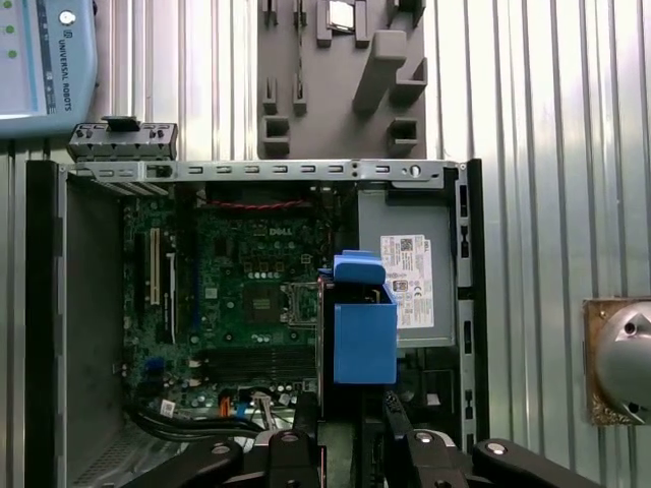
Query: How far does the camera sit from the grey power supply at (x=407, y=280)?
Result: 0.336 m from the camera.
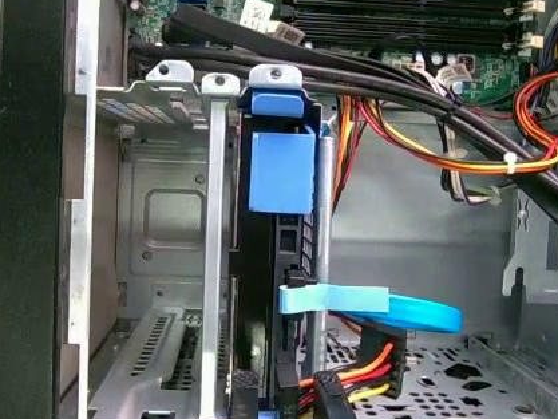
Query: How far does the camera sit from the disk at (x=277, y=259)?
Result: 0.178 m from the camera.
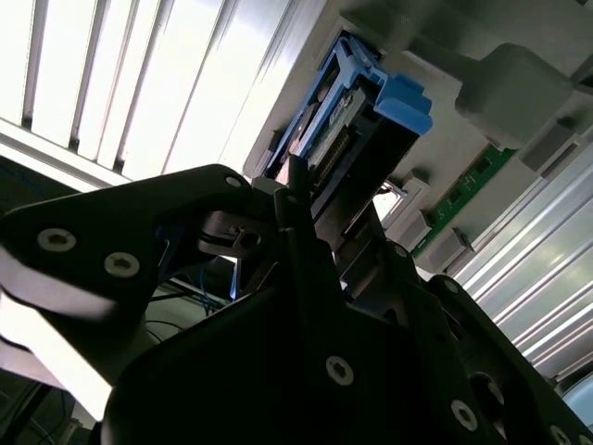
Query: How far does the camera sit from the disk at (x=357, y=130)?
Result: 0.130 m from the camera.
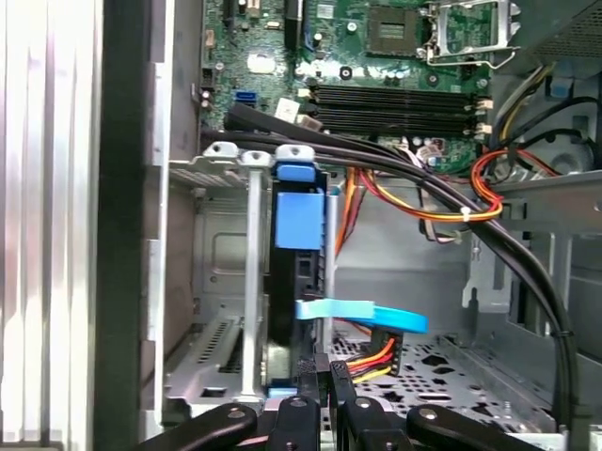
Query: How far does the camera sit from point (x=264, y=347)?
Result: 0.180 m from the camera.
